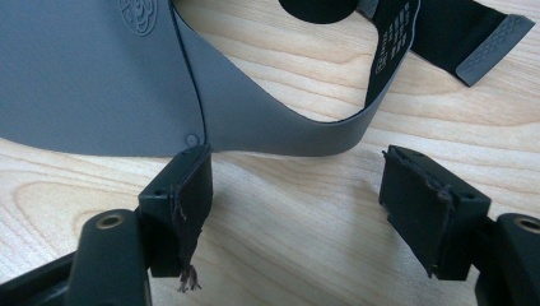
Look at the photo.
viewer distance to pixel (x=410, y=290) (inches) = 3.6
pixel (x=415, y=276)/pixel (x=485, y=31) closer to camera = pixel (x=415, y=276)
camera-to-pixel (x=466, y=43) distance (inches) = 5.0
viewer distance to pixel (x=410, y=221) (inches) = 3.0
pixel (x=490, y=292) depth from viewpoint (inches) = 2.3
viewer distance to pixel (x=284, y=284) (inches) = 3.7
